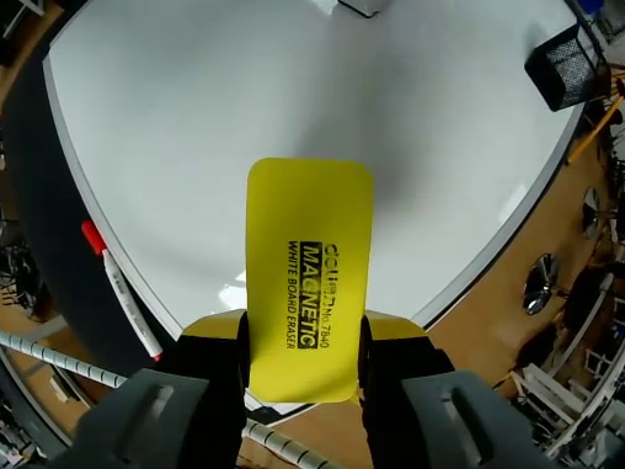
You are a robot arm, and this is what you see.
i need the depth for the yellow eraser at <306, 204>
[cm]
9.4
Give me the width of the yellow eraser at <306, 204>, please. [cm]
4.4
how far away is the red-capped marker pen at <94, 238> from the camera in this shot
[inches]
7.6
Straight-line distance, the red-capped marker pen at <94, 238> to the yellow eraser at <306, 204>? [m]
0.235
